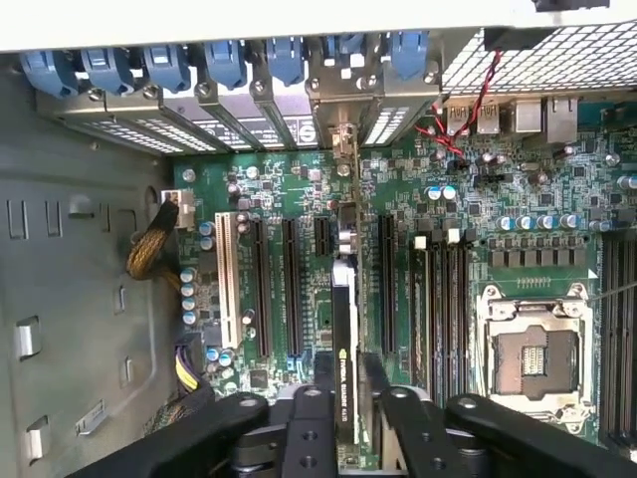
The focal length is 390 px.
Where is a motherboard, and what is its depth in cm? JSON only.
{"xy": [481, 259], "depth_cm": 25.2}
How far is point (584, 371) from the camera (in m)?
0.255
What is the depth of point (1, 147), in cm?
13.1
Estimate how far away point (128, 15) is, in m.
0.100
